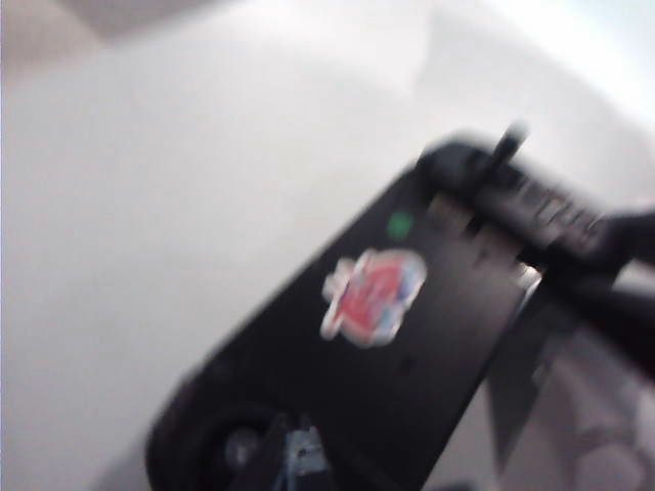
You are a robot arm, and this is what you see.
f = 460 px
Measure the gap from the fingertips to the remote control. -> 93mm
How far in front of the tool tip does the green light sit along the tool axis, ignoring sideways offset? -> 124mm
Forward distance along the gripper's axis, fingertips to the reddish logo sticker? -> 88mm
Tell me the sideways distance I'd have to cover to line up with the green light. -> right 37mm
